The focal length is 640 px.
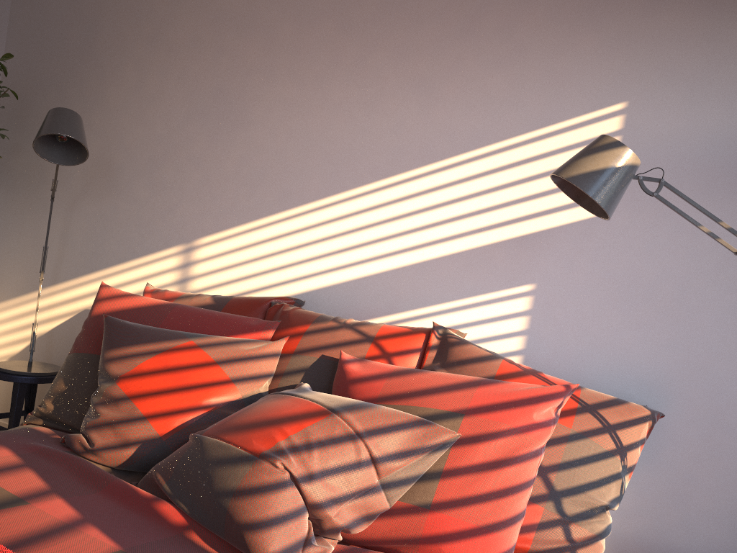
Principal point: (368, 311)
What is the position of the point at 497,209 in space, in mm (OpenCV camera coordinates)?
(467, -370, 2303)

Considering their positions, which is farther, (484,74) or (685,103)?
(484,74)

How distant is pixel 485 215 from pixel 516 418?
92cm

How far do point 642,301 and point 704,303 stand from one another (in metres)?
0.18

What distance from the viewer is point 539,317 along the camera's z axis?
2.23 metres

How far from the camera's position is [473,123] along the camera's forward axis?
2.35m

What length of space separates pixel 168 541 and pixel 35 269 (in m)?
2.49

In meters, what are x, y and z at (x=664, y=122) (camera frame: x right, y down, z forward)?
(0.96, -0.61, 2.07)

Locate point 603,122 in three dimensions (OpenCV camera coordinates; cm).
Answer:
(79, -64, 215)

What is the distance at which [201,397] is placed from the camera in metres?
1.91

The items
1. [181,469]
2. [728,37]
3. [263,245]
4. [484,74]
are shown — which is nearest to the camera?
[181,469]

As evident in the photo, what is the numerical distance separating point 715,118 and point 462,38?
0.93 meters

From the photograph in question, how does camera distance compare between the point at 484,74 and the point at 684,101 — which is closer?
the point at 684,101

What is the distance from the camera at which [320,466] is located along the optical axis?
4.81ft

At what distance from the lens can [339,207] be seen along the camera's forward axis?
8.48 ft

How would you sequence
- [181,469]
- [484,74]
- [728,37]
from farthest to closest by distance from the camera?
[484,74] → [728,37] → [181,469]

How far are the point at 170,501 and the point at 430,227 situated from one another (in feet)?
4.44

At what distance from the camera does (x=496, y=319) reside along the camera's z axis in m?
2.29

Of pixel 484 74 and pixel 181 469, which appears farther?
pixel 484 74

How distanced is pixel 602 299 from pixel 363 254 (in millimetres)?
915

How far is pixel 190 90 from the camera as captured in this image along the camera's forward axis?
9.65 feet

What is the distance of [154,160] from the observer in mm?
3026

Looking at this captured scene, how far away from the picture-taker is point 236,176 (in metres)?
2.81
